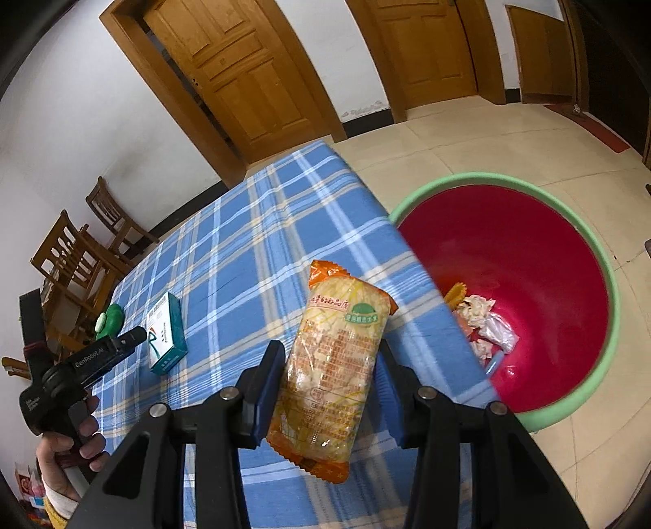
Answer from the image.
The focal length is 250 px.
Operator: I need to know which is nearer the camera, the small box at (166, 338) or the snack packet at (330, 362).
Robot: The snack packet
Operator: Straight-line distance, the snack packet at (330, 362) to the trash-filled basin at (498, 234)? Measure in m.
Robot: Approx. 0.273 m
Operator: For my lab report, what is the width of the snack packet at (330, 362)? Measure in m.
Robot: Approx. 0.038 m
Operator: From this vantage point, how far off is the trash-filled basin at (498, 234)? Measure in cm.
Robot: Approx. 25.1 cm
